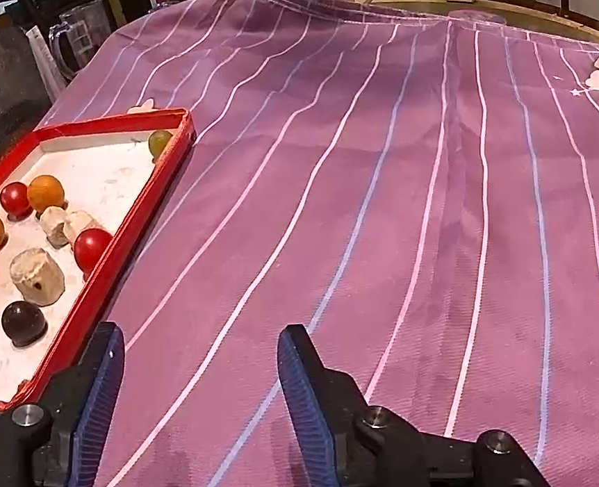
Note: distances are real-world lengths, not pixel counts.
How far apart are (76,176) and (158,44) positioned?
0.268 meters

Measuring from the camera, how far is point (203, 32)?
54.5cm

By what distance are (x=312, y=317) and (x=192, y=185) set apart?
0.509ft

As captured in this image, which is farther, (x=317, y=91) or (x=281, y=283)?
(x=317, y=91)

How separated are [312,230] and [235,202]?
6.4 cm

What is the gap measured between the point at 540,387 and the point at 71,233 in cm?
29.8

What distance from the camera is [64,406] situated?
0.072 meters

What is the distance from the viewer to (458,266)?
9.39 inches

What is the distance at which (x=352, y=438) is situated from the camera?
0.078m

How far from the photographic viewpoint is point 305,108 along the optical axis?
387mm

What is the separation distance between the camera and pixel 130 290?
24.9cm

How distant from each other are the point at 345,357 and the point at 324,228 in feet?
0.314

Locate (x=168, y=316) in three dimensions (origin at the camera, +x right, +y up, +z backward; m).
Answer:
(-0.073, -0.042, -0.233)

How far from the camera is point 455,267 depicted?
0.238m

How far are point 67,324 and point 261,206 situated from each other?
0.500 ft

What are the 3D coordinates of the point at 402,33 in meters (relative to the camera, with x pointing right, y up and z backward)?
(0.152, 0.275, -0.517)

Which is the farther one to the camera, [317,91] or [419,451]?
[317,91]

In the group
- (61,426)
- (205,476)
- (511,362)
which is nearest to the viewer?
(61,426)

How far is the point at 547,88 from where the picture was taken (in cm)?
38.5

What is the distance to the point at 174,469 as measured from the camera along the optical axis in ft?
0.549

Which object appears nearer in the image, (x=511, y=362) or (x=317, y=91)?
(x=511, y=362)

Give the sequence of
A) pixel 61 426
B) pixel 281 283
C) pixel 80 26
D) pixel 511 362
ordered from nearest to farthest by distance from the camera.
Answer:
pixel 61 426, pixel 511 362, pixel 281 283, pixel 80 26

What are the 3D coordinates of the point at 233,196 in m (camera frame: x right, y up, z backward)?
(-0.048, 0.034, -0.307)
